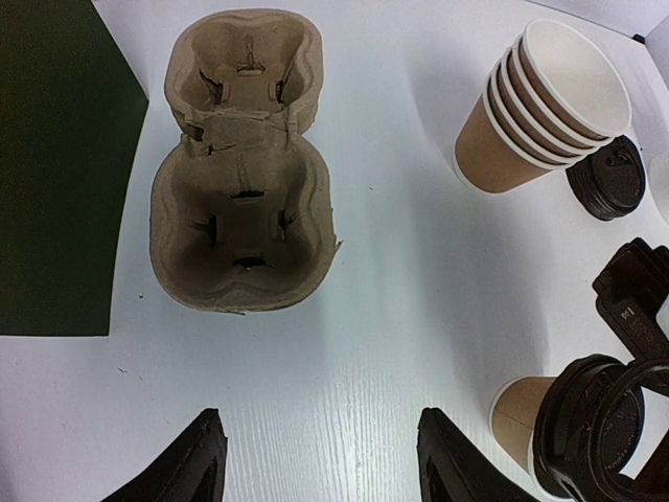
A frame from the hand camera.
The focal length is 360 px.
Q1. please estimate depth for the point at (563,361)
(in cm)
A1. 26.0 cm

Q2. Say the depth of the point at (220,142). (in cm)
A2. 19.6 cm

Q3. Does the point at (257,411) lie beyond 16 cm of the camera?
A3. yes

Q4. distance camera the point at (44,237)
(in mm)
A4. 163 mm

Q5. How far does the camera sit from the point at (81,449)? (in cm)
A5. 21.6 cm

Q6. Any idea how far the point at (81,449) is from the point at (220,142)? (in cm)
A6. 27.3 cm

